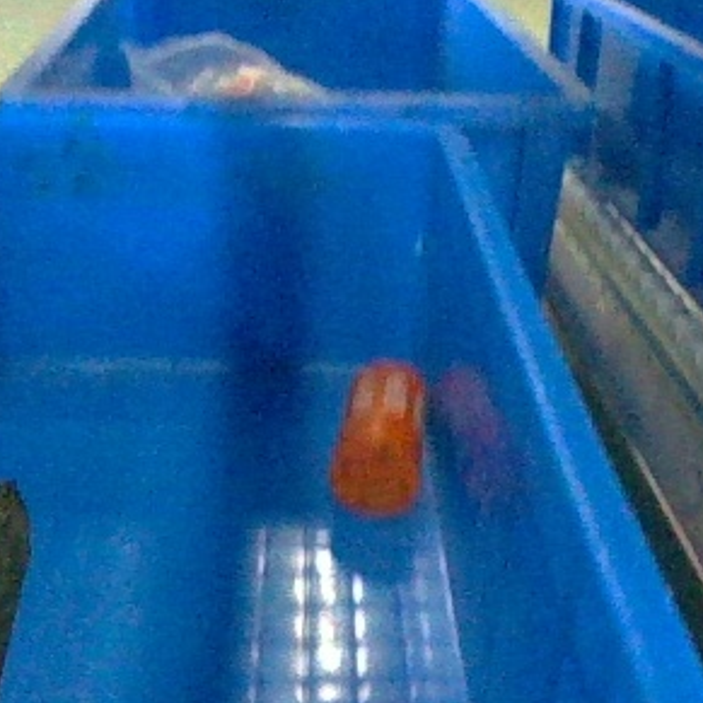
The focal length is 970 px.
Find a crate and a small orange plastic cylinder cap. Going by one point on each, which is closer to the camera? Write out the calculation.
Crate: at (411, 44), depth ≈ 98.3 cm
Small orange plastic cylinder cap: at (378, 455), depth ≈ 47.4 cm
Depths: 47.4 < 98.3
Closer to the camera: small orange plastic cylinder cap
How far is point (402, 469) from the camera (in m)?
0.478
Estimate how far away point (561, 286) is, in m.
0.711
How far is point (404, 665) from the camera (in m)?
0.409
